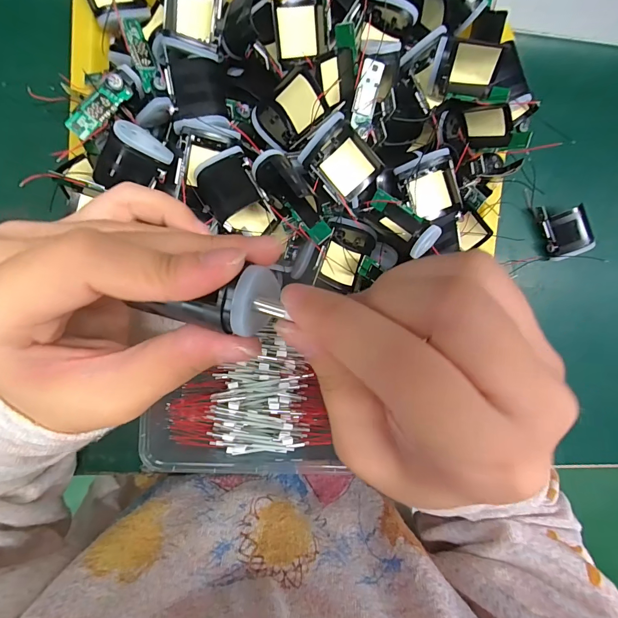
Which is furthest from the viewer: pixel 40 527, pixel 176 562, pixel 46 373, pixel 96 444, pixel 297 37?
pixel 96 444

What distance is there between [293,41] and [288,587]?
333mm

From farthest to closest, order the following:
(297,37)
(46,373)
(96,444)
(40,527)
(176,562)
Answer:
(96,444), (40,527), (297,37), (176,562), (46,373)

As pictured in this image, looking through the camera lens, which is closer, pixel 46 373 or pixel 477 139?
pixel 46 373

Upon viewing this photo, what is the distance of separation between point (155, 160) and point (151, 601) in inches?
9.86

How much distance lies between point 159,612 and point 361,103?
11.92 inches

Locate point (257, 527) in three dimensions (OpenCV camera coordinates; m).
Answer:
(-0.034, 0.145, 0.238)

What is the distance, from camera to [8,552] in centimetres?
22.5

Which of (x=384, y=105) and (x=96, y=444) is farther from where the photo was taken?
(x=96, y=444)

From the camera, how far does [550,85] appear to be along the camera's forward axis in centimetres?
33.1

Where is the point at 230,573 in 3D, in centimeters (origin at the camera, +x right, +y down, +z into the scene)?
(-4.7, 15.7, 21.4)

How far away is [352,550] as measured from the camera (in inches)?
8.96

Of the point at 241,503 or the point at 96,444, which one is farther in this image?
the point at 96,444

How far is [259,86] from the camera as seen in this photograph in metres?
0.236

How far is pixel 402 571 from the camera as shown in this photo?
0.685ft

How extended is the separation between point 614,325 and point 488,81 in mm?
288

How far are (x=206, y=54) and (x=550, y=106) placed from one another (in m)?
0.312

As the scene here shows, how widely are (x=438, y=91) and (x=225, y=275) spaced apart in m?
0.227

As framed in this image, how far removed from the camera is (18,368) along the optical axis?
0.328 feet

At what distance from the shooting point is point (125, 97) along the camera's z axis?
22.2 centimetres

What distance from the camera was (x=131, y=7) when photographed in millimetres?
249

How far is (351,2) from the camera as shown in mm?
228

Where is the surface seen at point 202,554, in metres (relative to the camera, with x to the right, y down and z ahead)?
(-0.064, 0.149, 0.218)
